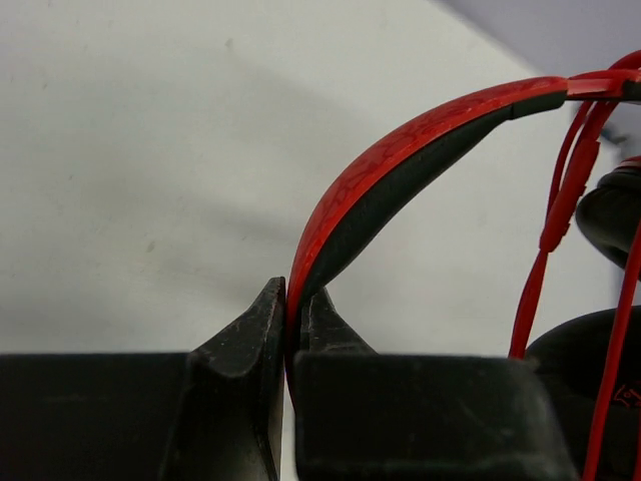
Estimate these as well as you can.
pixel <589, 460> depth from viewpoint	14 centimetres.
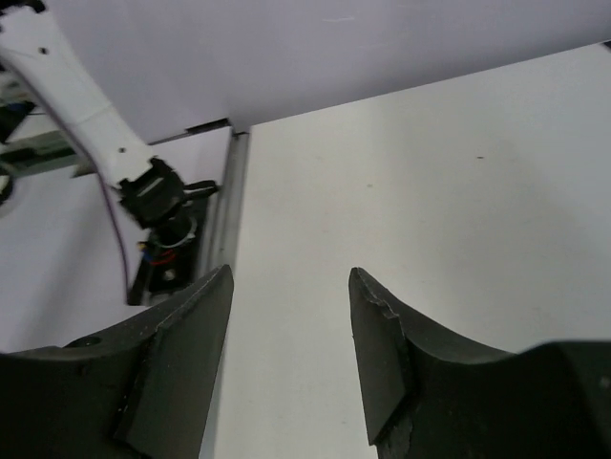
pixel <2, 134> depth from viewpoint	111 centimetres.
